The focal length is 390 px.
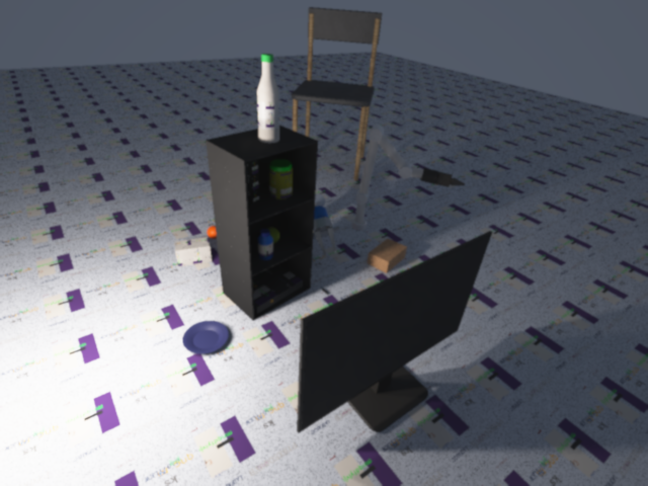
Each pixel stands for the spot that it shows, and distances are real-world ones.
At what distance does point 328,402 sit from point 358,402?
0.18 m

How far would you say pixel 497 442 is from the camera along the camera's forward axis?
1.04 m

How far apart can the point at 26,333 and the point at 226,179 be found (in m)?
0.82

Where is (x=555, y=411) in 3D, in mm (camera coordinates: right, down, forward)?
(662, 482, 1124)

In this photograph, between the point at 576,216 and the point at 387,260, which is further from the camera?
the point at 576,216

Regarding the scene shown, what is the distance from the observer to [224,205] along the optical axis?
1.20 m

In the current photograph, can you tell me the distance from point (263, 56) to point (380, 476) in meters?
1.10

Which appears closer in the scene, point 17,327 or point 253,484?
point 253,484

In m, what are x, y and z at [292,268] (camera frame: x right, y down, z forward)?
(-0.125, 0.102, 1.545)

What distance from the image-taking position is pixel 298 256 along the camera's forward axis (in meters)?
1.48

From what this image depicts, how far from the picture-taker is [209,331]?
129.2cm

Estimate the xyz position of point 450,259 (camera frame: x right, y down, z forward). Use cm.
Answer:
(31.1, 4.1, 97.0)

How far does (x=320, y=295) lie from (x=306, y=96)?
118.2 centimetres

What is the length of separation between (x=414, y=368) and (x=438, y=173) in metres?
0.83

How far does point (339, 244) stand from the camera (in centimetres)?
177.1

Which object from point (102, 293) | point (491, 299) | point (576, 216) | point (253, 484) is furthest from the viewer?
point (576, 216)

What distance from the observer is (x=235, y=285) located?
134.8 cm

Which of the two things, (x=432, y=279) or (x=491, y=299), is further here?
(x=491, y=299)

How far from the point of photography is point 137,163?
2.37 metres

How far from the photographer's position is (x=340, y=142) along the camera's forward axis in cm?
289.1

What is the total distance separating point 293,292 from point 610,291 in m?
1.29

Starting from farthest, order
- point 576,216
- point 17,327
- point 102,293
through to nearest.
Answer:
point 576,216, point 102,293, point 17,327

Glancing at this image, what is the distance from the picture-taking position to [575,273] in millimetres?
1689
